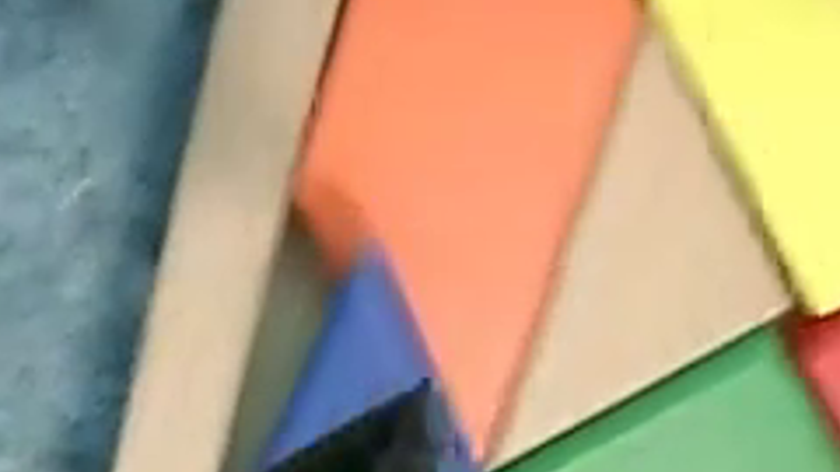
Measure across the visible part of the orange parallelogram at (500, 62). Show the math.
Actual size ≈ 2.7 cm
Opposite edges: (342, 17), (617, 96)
Apparent size = √((617 - 342)² + (96 - 17)²) = 286 px
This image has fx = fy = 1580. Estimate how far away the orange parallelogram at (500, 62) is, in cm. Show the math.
Distance from the camera = focal length × actual size / apparent size = 1580 × 2.7 / 286 = 14.9 cm
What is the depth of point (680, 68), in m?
0.149
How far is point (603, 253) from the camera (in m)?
0.153
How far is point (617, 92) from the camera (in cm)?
14.9
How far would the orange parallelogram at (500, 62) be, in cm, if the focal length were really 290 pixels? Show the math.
Distance from the camera = focal length × actual size / apparent size = 290 × 2.7 / 286 = 2.7 cm
